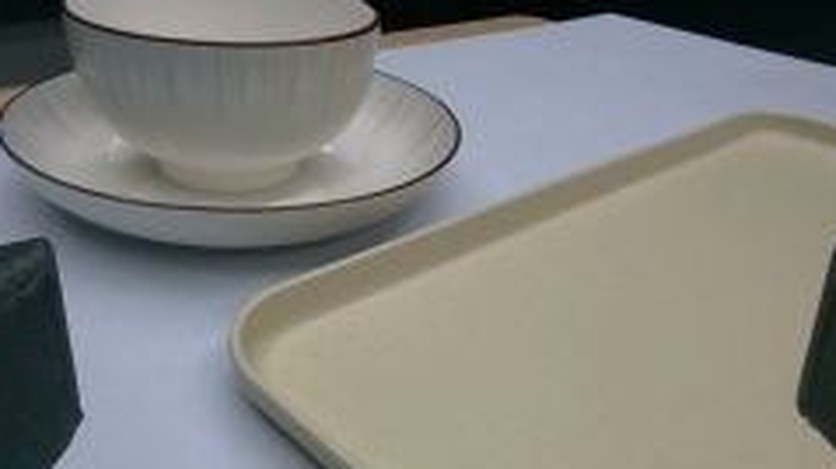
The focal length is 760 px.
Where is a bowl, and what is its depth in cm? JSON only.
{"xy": [222, 57], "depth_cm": 24.0}
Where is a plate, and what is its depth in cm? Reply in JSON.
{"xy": [148, 215], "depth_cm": 23.9}
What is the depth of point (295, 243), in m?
0.281
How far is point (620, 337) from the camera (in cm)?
24.3
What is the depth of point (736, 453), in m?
0.200
